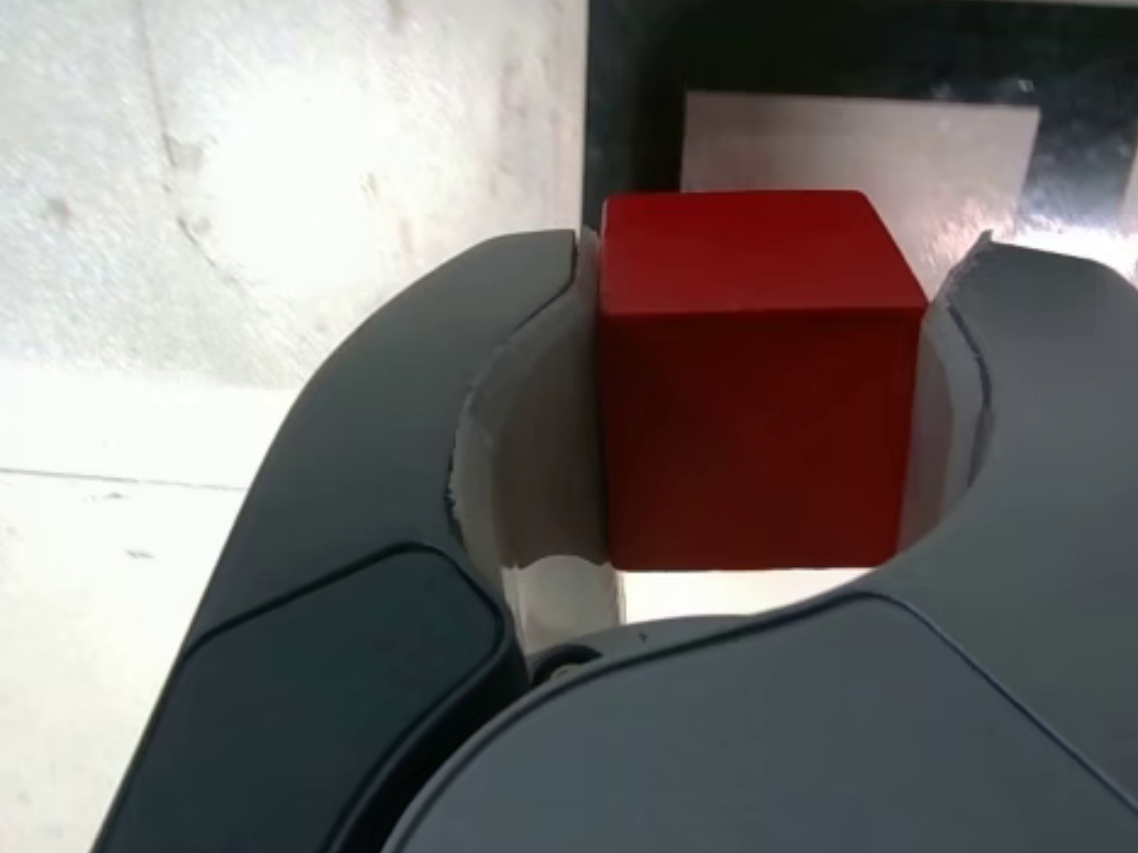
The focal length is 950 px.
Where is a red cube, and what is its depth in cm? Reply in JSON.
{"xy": [759, 313], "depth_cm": 10.6}
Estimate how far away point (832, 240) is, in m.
0.123
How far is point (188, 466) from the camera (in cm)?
20.9
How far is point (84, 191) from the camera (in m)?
0.182
